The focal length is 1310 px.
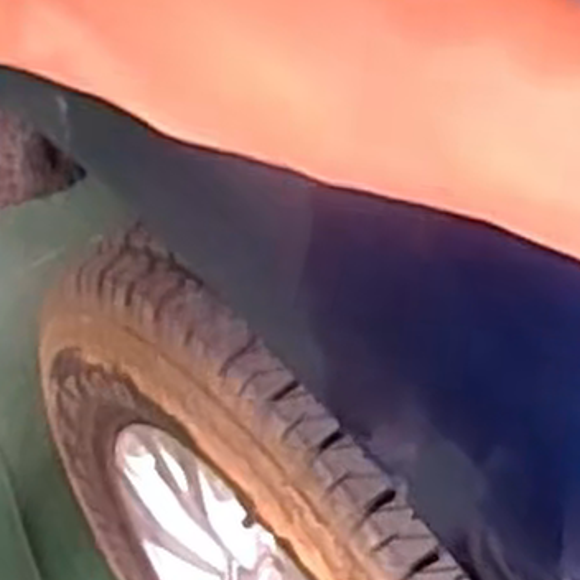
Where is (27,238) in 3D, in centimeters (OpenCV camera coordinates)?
(-34.9, -6.8, 175.8)

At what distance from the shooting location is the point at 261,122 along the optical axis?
0.348m

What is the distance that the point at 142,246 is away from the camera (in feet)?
3.323

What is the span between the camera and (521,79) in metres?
0.328

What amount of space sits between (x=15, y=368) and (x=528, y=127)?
4.580 ft

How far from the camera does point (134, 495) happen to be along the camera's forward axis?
121.5 centimetres

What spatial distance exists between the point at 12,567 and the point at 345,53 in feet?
4.268

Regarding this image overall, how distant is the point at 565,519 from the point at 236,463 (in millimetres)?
247

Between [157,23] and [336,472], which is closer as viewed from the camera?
[157,23]

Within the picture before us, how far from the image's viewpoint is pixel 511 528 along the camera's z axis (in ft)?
2.561

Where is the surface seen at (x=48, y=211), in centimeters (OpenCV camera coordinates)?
(-32.2, -10.3, 176.7)

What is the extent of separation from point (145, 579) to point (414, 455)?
2.102 ft

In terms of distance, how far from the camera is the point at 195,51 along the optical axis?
0.334 metres

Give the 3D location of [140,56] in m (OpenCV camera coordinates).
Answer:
(-0.038, -0.058, 0.337)

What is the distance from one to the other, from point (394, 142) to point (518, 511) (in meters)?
0.473

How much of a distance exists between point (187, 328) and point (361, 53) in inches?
22.89

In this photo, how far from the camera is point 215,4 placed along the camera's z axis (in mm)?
327

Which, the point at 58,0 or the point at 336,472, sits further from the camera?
the point at 336,472

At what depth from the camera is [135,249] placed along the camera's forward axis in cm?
101.6

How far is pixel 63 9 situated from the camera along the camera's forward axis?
1.069 ft
